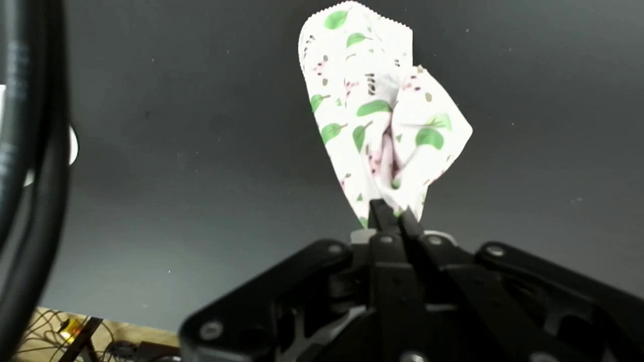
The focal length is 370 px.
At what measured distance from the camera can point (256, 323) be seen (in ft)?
0.289

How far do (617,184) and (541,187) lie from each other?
6.3 centimetres

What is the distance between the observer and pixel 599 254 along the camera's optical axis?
1.230ft

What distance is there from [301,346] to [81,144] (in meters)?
0.350

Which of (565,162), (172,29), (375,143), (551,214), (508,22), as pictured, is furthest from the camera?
(551,214)

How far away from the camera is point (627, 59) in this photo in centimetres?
27.2

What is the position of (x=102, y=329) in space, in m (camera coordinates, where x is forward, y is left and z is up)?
(1.990, 1.191, -0.792)

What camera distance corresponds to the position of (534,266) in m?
0.113

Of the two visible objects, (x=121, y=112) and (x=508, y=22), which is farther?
(x=121, y=112)

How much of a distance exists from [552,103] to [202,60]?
283mm

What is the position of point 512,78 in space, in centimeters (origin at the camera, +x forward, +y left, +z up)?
(28.6, -14.6, 8.1)

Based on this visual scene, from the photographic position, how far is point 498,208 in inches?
13.97

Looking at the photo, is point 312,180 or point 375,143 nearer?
point 375,143

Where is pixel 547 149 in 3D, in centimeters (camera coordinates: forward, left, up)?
(31.6, -19.1, 2.9)

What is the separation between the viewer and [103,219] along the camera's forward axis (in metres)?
0.415

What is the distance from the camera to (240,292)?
9.8 centimetres

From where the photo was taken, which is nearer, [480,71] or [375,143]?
[375,143]

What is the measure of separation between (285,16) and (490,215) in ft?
0.858

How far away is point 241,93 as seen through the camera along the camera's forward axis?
31.4 cm

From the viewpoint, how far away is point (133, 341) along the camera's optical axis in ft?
6.602

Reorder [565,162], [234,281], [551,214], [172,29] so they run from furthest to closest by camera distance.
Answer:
[234,281] → [551,214] → [565,162] → [172,29]

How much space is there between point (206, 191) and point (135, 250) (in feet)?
0.460

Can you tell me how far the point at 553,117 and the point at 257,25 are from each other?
24.7 centimetres
